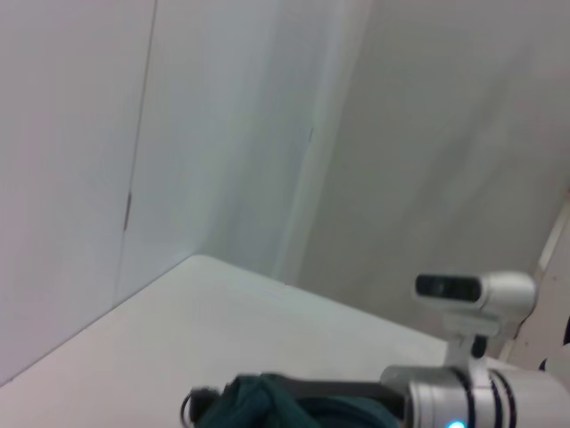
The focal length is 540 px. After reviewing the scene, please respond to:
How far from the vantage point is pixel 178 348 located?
60.3cm

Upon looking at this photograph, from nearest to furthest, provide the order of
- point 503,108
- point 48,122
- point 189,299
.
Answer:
point 48,122 < point 189,299 < point 503,108

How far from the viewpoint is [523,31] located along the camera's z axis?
4.415 feet

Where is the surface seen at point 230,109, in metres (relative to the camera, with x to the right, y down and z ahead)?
(-0.075, -0.145, 0.753)

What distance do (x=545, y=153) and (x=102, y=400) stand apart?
132.5 centimetres

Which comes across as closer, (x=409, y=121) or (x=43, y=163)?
(x=43, y=163)

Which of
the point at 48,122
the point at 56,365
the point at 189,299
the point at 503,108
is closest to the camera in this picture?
the point at 48,122

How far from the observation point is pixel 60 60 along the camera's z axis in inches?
16.50

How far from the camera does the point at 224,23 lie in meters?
0.649

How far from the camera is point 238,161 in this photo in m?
0.850

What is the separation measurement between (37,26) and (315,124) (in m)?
0.858

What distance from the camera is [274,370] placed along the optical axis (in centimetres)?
60.7

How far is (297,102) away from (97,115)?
58.7 centimetres

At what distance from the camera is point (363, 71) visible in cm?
137.6

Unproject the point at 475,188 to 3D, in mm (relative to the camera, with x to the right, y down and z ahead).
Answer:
(516, -68, 1493)

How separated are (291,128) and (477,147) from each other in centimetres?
64.0

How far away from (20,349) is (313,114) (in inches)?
31.71

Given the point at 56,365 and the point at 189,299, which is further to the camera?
the point at 189,299

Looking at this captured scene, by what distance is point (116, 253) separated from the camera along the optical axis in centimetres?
60.1

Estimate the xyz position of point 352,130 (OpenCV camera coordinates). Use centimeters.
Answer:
(17.8, -22.0, 142.9)

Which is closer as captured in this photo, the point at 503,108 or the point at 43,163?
the point at 43,163

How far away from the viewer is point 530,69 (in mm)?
1379

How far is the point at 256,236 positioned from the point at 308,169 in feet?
0.925
